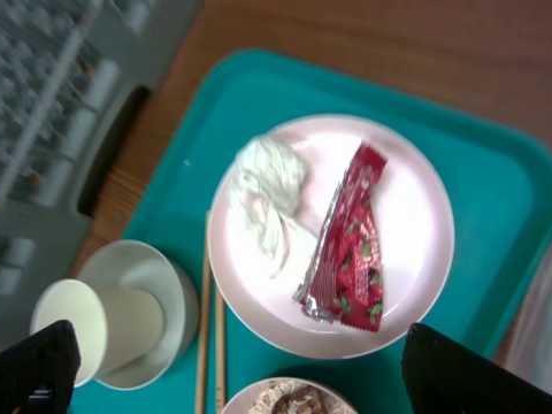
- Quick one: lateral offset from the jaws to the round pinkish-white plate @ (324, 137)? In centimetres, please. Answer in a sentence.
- The lateral offset of the round pinkish-white plate @ (324, 137) from the gripper fingertips is 6.9 cm right.
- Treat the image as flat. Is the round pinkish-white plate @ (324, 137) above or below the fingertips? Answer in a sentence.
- The round pinkish-white plate @ (324, 137) appears above the fingertips in the image.
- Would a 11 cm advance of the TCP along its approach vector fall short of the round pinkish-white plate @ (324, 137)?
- Yes.
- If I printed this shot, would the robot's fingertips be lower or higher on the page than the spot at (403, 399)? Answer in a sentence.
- In the shot, the robot's fingertips appear higher than the spot at (403, 399).
